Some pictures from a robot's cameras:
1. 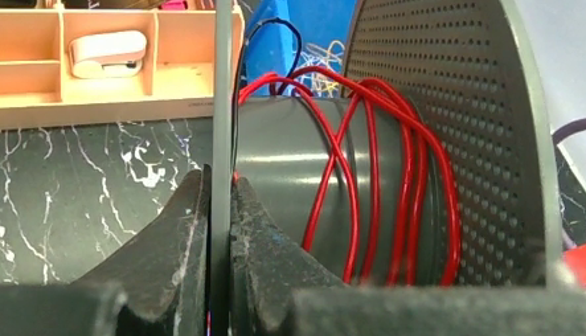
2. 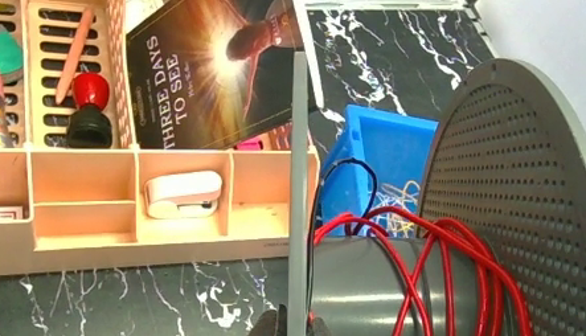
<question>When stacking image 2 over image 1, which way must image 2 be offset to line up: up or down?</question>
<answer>up</answer>
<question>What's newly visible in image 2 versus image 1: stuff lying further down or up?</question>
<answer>up</answer>
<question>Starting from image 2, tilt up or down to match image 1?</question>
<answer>down</answer>
